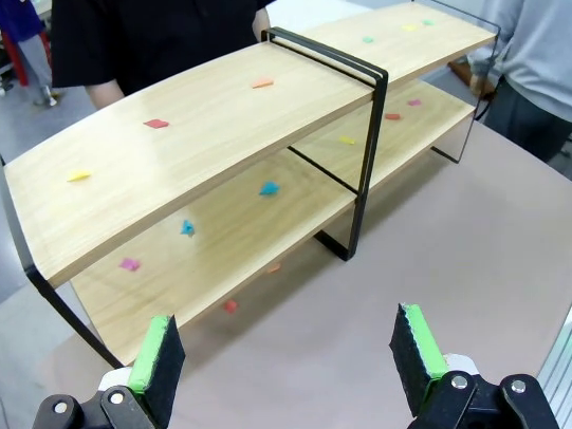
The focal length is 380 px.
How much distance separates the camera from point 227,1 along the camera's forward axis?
69.4cm

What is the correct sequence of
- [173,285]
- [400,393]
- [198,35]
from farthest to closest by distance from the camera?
[198,35]
[400,393]
[173,285]

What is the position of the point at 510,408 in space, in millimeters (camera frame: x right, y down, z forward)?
(57, 49, 77)

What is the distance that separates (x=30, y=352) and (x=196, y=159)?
1.54 metres

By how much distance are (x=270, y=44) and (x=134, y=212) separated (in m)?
0.33

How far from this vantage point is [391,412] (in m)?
0.49

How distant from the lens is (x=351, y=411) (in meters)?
0.50

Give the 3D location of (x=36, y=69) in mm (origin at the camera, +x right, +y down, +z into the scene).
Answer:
(-1902, -1122, 2347)

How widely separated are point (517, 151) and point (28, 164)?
3.473 feet

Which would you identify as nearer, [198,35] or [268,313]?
[268,313]

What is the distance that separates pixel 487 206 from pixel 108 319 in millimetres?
756

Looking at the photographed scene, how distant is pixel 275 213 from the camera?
535mm

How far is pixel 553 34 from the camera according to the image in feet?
2.38

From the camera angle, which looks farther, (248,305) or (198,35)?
(198,35)

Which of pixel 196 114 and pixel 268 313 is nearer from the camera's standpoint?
pixel 196 114

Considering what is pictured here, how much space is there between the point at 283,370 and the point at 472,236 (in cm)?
45.4

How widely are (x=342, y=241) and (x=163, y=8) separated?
21.70 inches

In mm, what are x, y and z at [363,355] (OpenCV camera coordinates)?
(119, 217, 556)

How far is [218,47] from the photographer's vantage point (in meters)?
0.74

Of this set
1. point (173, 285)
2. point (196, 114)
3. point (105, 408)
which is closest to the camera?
point (105, 408)

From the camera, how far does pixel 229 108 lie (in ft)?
1.30

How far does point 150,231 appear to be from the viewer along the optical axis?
0.51 meters

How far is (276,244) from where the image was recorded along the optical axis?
0.50 m
